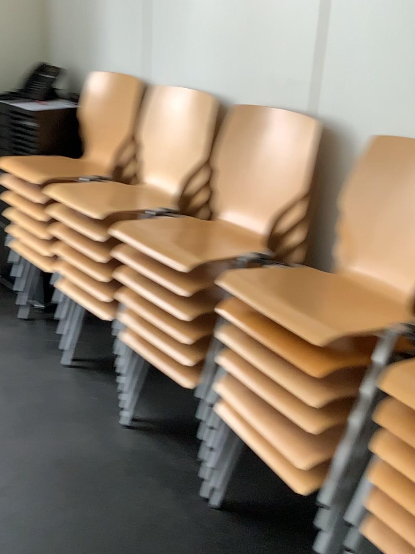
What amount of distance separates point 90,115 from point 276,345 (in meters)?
1.72

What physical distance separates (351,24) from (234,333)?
3.23 feet

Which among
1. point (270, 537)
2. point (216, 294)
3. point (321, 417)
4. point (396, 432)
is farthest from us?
point (270, 537)

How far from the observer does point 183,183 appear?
97.7 inches

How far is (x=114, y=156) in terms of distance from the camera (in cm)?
278

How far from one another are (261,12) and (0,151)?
1.67 meters

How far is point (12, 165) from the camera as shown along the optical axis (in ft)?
8.95

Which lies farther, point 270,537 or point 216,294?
point 270,537

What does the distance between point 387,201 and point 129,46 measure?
1.56 metres

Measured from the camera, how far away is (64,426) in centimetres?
247

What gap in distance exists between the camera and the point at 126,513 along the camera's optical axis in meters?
2.08

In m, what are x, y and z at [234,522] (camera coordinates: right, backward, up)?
(0.09, -2.09, -0.79)

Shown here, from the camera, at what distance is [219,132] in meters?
2.39

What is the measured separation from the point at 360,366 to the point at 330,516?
1.33ft

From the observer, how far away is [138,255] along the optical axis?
2.09 m

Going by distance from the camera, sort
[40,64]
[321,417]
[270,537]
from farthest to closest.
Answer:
[40,64]
[270,537]
[321,417]

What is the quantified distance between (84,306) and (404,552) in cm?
150

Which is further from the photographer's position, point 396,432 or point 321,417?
point 321,417

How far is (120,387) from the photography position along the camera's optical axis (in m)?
2.47

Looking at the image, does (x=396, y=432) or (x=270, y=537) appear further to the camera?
(x=270, y=537)

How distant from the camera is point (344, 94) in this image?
1.98 meters

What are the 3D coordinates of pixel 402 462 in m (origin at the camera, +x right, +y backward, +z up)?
(0.42, -1.41, -0.40)

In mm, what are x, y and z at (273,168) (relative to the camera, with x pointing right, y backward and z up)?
(217, -2103, 356)
